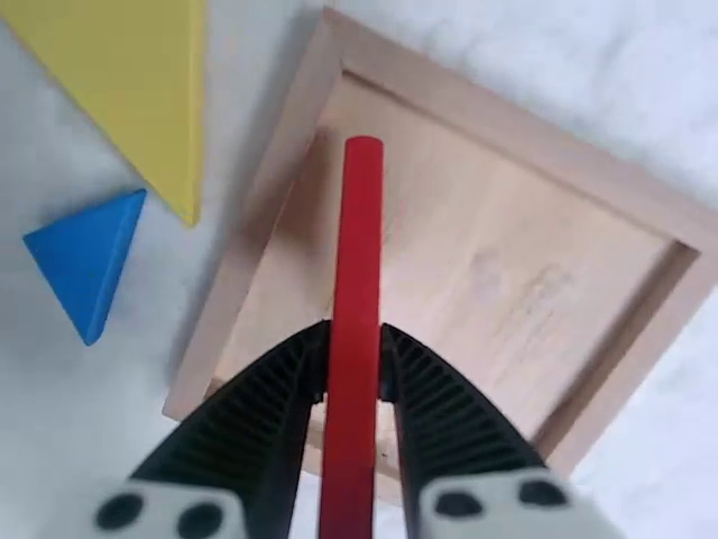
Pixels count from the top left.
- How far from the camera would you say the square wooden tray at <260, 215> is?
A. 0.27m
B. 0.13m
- B
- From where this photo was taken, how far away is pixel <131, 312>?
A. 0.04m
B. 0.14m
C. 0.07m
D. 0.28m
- B
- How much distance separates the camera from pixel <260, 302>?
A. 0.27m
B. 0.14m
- B
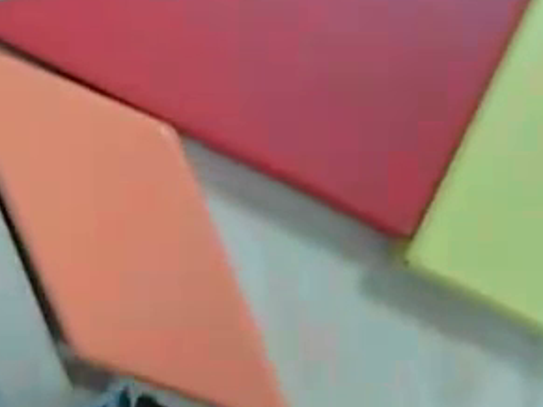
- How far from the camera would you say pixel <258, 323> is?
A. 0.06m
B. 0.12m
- B
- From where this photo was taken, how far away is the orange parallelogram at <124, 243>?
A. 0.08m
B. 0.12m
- B
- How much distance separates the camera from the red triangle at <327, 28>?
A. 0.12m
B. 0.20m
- A
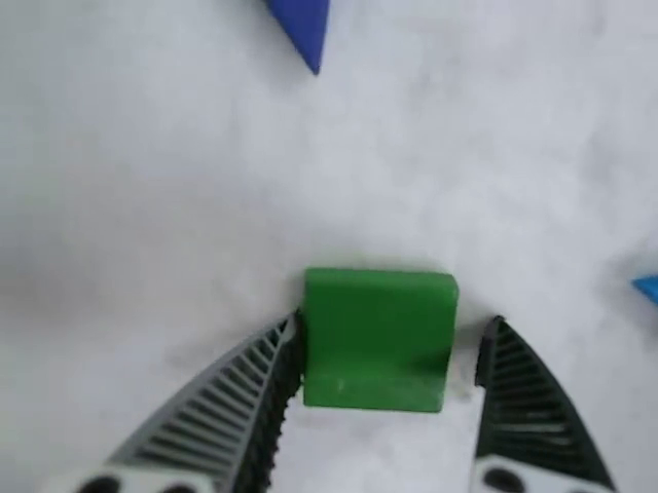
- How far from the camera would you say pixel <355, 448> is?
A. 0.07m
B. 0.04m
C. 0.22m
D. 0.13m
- D
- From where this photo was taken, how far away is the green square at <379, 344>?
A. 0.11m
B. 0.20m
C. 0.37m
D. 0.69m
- A
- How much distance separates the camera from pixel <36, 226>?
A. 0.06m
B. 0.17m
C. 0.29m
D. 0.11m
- D
